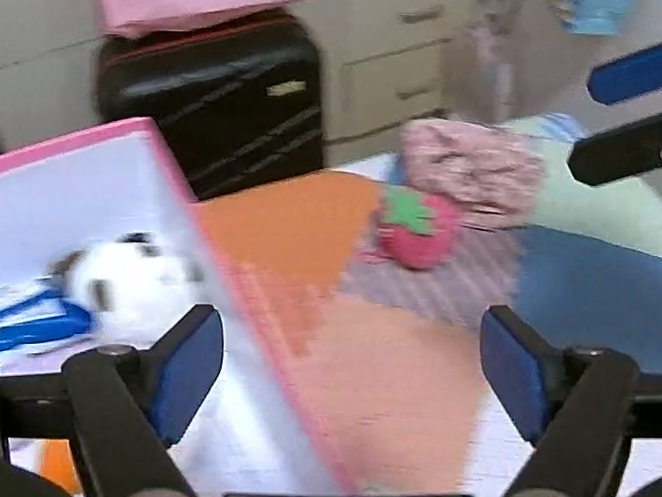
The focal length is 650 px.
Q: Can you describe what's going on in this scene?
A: A gripper with dark jaws is held over a colorful patchwork cloth, where a strawberry-shaped toy sits beside a crumpled pink cloth. On the left is a white box with pink edges holding a black-and-white plush and a few other things. A black case and pale drawers stand in the background.
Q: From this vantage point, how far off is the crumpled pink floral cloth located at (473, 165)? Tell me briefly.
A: It's roughly 49.1 centimeters from the lens.
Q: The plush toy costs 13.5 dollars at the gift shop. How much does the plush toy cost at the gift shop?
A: 13.5 dollars
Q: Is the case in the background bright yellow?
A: No, the case in the background is black.
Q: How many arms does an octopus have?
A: Eight arms
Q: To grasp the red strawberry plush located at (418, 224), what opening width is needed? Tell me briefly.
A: The red strawberry plush located at (418, 224): about 5.5 centimeters.
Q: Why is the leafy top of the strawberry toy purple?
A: The leafy top of the strawberry toy is actually green.
